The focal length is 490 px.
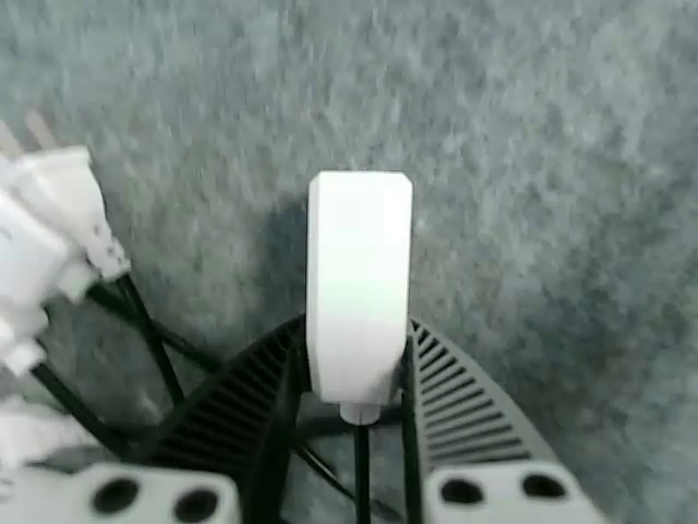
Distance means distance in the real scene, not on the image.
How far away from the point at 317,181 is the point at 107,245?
0.085m

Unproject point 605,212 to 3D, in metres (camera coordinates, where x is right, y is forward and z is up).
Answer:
(0.067, 0.130, 0.013)

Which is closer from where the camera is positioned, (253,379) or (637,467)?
(253,379)

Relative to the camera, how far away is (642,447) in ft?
0.489

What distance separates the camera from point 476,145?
0.423ft

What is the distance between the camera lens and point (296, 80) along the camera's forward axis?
0.433ft

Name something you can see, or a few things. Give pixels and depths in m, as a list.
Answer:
- loose plug [55,224]: 0.143 m
- white rectangular connector [359,278]: 0.105 m

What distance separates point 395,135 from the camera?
13.2 centimetres

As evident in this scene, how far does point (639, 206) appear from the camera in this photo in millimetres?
128

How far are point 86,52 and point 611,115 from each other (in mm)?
142

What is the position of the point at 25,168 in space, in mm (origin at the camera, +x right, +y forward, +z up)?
(-85, 131, 25)

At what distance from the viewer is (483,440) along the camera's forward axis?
0.083 metres

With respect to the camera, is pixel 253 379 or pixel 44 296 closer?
pixel 253 379

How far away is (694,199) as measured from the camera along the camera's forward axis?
126mm

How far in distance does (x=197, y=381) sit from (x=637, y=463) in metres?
0.141

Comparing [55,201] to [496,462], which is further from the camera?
[55,201]

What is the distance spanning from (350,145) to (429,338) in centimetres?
5.7

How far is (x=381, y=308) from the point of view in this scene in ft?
0.351
